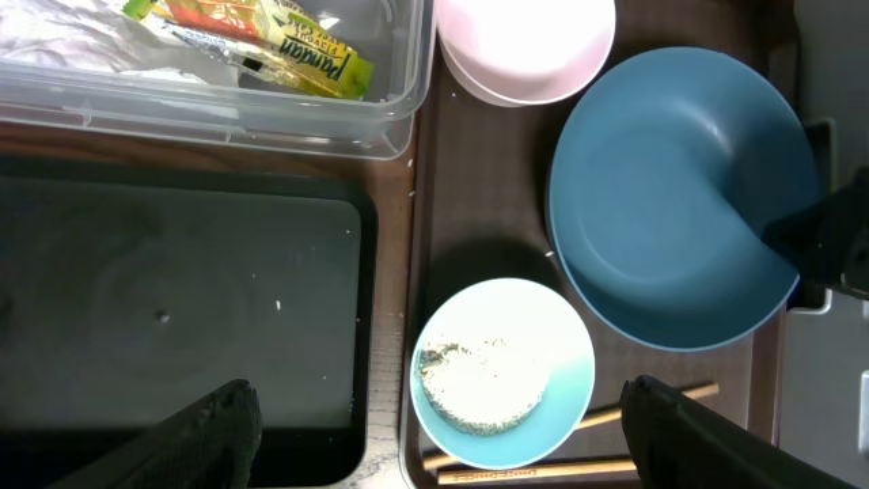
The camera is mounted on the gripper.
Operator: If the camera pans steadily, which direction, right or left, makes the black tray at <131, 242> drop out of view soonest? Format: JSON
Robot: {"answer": "right"}
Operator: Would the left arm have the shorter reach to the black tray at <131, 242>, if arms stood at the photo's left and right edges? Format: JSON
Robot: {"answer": "yes"}
